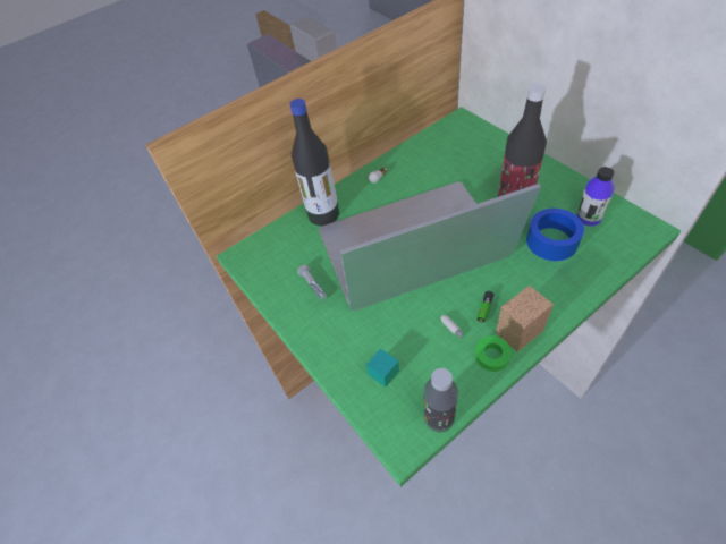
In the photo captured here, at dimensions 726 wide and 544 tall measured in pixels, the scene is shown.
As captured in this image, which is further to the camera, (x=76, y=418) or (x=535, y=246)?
(x=76, y=418)

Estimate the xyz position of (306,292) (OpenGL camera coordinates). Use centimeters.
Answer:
(-11.8, -4.4, -102.5)

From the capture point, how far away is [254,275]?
1.07 metres

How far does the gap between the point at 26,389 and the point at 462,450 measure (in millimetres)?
1717

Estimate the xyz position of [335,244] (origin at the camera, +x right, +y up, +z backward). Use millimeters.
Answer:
(-62, 62, -1083)

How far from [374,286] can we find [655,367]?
1.35 meters

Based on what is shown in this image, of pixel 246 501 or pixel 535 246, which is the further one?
pixel 246 501

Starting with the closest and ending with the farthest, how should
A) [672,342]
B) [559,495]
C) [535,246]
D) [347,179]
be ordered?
1. [535,246]
2. [347,179]
3. [559,495]
4. [672,342]

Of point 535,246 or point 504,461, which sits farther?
point 504,461

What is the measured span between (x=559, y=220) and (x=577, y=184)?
0.16 metres

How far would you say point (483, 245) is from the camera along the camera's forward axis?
94.0 centimetres

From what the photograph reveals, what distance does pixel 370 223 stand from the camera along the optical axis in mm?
1110

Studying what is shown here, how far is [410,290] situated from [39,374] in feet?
5.83

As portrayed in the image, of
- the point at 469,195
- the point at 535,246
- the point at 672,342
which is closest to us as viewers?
the point at 535,246

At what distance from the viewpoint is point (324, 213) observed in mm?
1107

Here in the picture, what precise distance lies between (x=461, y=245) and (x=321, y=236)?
340 millimetres

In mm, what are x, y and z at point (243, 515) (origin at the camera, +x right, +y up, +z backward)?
(-390, -793, -1593)

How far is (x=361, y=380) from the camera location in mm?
894

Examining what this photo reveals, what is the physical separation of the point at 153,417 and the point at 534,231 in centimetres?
154.1

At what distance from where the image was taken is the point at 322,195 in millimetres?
1064

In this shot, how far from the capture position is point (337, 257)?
1.06 metres

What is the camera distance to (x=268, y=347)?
152.8cm

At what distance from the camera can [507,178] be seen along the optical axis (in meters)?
1.01
